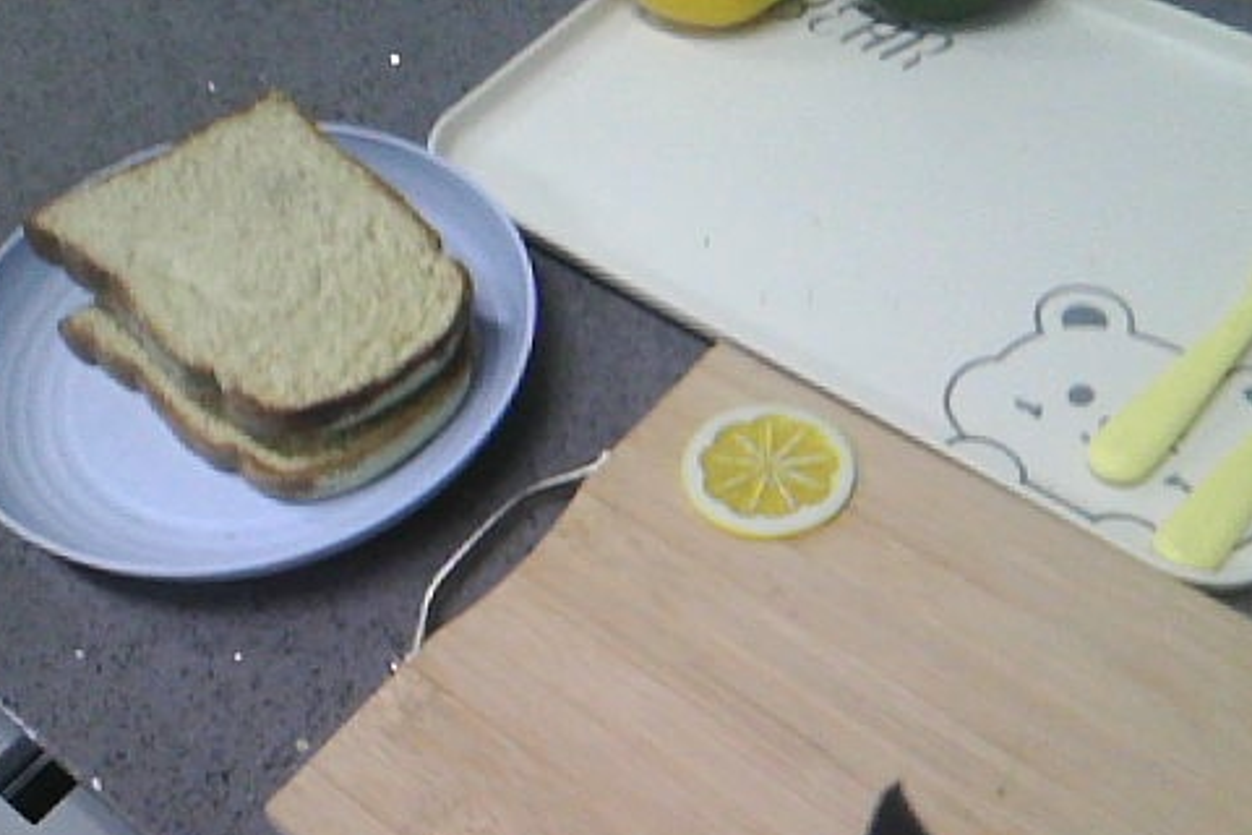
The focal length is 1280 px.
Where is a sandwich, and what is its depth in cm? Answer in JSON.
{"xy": [283, 303], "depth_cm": 45.0}
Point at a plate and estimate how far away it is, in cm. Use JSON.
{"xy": [63, 452], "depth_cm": 49.2}
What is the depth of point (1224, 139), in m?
0.52
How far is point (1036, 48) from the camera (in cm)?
56.3
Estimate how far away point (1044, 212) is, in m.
0.51
